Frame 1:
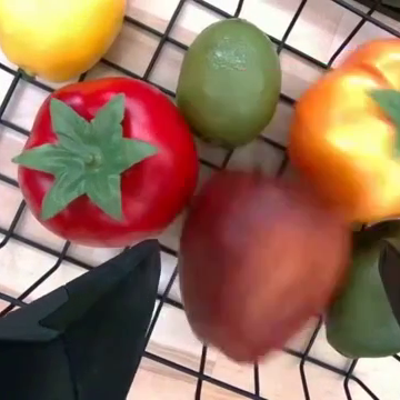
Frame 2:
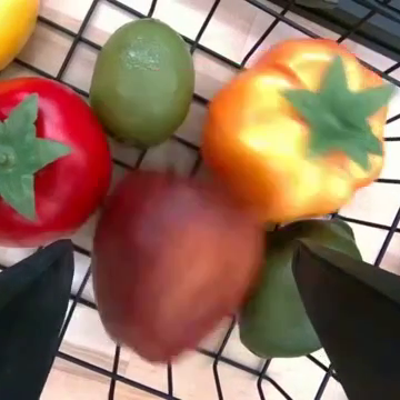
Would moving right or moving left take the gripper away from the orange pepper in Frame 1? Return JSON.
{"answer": "left"}
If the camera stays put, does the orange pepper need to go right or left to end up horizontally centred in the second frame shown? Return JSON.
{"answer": "left"}
